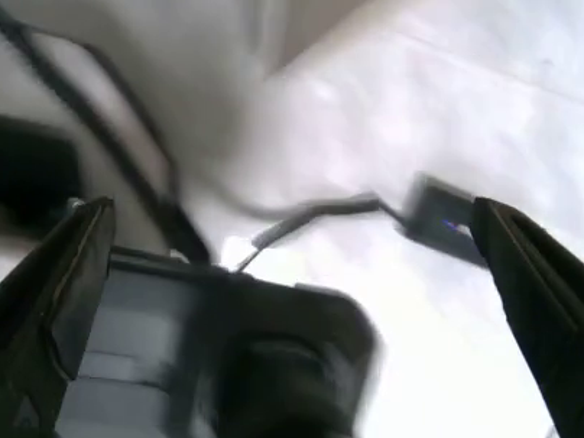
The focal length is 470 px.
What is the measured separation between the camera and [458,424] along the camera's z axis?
954 millimetres

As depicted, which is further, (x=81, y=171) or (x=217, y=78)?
(x=217, y=78)

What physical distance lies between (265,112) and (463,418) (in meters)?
0.709

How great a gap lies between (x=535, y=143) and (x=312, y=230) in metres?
0.413

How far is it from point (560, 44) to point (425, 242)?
1.303 ft

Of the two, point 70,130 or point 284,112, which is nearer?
point 70,130

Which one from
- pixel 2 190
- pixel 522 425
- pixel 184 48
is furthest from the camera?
pixel 522 425

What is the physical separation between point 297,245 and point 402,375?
0.333 meters

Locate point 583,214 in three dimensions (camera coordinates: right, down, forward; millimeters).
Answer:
(521, -8, 881)

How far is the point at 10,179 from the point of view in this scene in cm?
46.6

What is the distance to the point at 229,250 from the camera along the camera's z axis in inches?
30.91

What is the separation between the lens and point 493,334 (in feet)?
2.976

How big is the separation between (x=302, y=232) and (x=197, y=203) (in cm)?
18.2

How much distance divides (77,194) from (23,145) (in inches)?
2.85

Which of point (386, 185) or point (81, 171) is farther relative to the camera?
point (386, 185)

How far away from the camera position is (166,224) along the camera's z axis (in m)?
0.536

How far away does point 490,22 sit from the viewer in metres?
0.788

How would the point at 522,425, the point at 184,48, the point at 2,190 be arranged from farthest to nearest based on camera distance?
the point at 522,425 → the point at 184,48 → the point at 2,190

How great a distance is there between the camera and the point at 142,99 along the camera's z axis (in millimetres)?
703

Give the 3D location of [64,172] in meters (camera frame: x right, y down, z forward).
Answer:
(-0.241, -0.049, 0.485)

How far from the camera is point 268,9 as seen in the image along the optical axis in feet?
2.342

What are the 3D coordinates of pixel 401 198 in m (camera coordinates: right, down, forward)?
(0.182, -0.034, 0.815)

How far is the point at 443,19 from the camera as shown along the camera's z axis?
770mm
